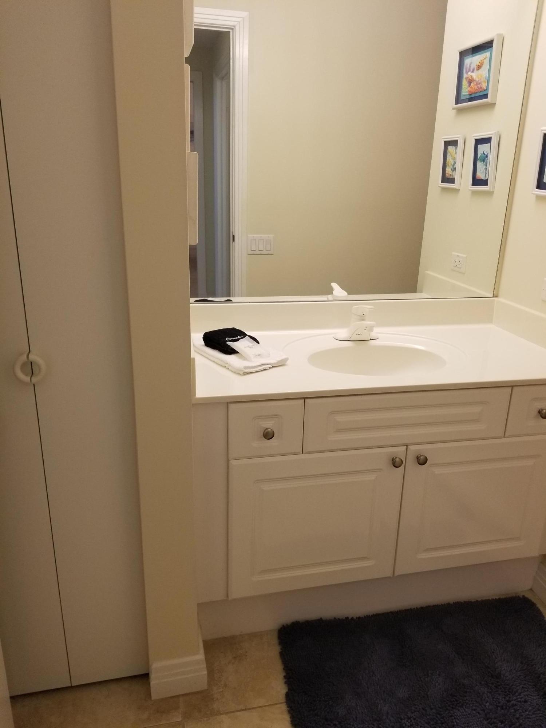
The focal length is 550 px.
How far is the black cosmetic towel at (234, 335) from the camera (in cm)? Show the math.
Edges: (203, 343), (257, 339)
True size: about 15.5 cm
Apparent size = sqrt((257 - 203)^2 + (343 - 339)^2) = 54 px
Distance from the camera = focal length * true size / apparent size = 550 * 15.5 / 54 = 157.9 cm
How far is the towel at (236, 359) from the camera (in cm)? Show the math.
Edges: (193, 346), (287, 362)
True size: about 27.3 cm
Apparent size = sqrt((287 - 193)^2 + (362 - 346)^2) = 95 px
Distance from the camera = focal length * true size / apparent size = 550 * 27.3 / 95 = 158.1 cm
